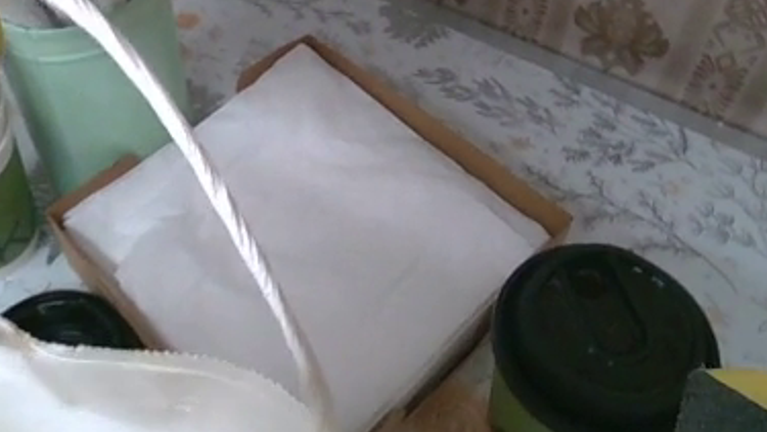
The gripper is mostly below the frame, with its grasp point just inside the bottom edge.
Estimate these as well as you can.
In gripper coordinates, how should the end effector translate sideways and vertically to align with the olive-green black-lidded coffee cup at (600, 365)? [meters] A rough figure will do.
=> It's 0.12 meters right and 0.15 meters down in the gripper's frame.
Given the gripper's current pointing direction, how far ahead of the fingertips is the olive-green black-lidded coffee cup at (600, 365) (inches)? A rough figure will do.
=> Approx. 7 inches.
